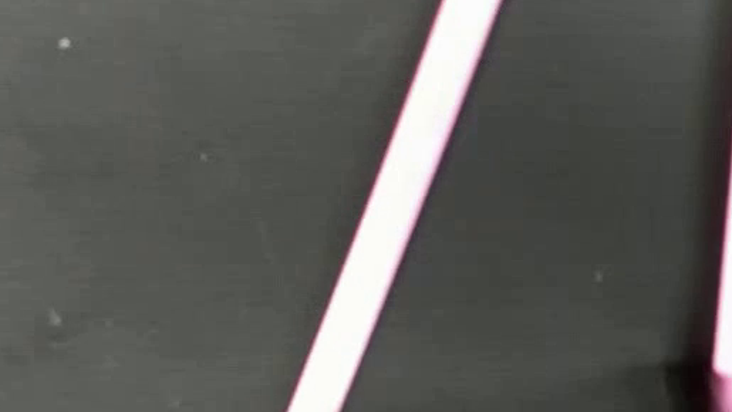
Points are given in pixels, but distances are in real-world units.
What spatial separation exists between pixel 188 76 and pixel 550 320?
0.066 m

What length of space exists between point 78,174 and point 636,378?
0.301ft

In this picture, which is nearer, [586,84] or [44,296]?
[586,84]

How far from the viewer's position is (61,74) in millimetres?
169

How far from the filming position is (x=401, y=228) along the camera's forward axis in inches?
6.46

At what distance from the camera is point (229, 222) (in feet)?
0.556

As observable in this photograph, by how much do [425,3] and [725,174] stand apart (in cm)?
5.1

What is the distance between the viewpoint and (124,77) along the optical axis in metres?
0.168

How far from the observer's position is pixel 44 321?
17.9 cm

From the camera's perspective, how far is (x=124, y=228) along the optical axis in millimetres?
173

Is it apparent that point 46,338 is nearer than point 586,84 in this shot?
No

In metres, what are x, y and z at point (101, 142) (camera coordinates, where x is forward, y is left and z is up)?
(0.170, 0.039, 0.009)

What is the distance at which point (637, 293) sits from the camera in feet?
0.523

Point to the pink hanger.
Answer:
[393, 181]

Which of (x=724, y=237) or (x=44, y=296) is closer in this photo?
(x=724, y=237)

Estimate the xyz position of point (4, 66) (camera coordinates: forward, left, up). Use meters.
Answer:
(0.171, 0.052, 0.020)

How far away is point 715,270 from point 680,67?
32 mm

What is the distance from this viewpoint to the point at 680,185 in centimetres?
15.5
